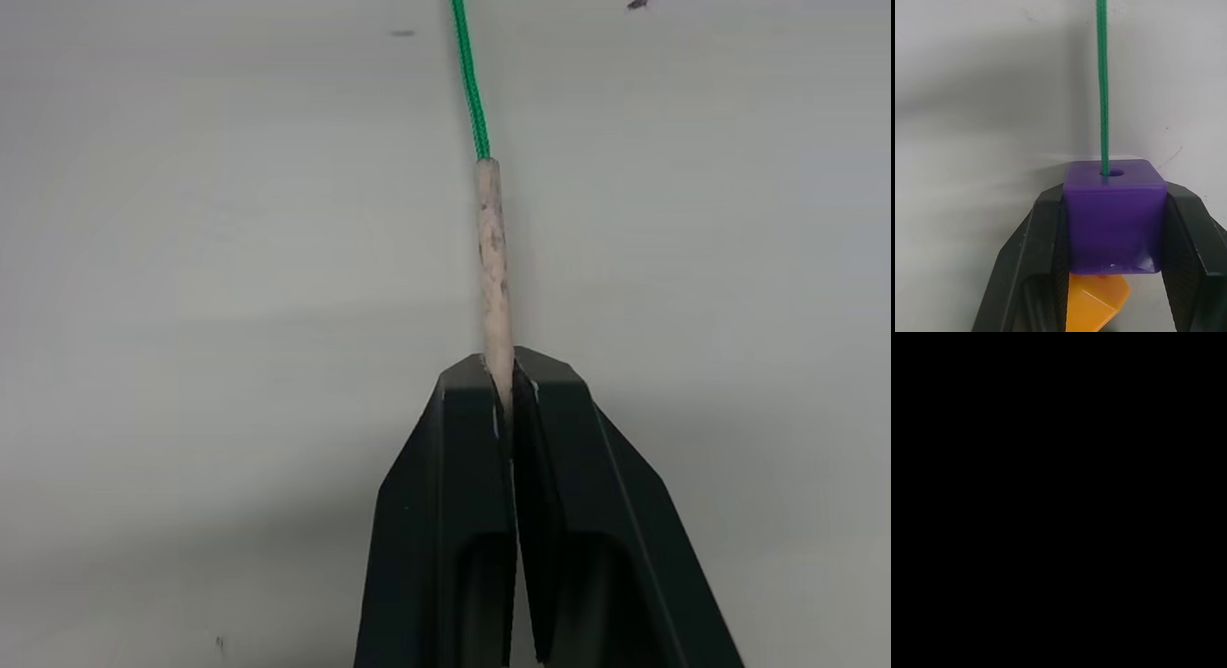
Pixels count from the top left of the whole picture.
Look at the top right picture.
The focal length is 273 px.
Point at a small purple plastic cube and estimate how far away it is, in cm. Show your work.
Location: (1115, 216)
Edge pixels: (1115, 160), (1117, 274)
Size in pixels = √((1117 - 1115)² + (274 - 160)²) = 114 px
True size ≈ 3.5 cm
Depth = focal length · true size / size in pixels = 273 · 3.5 / 114 = 8.4 cm
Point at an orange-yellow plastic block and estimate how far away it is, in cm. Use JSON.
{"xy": [1097, 302], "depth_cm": 9.5}
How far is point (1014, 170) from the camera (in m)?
0.098
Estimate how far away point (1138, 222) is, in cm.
7.7
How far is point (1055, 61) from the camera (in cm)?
8.3
